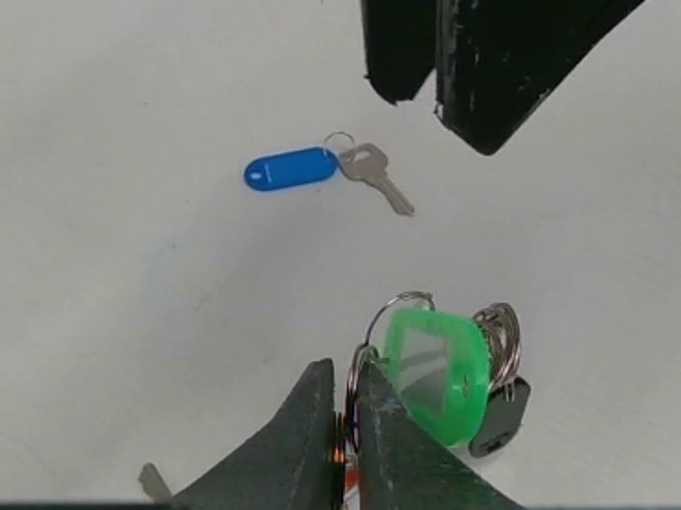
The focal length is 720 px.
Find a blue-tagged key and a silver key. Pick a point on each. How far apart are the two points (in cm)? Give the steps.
Blue-tagged key: pixel (301, 166), depth: about 37.3 cm
Silver key: pixel (362, 164), depth: about 37.6 cm
Offset in the image plane: about 3.1 cm
Depth offset = 37.6 - 37.3 = 0.3 cm
Distance = sqrt(offset in the image plane^2 + depth offset^2) = sqrt(3.1^2 + 0.3^2) = 3.1 cm
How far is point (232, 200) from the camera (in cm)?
36.4
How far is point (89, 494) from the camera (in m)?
0.282
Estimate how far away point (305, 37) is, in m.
0.433
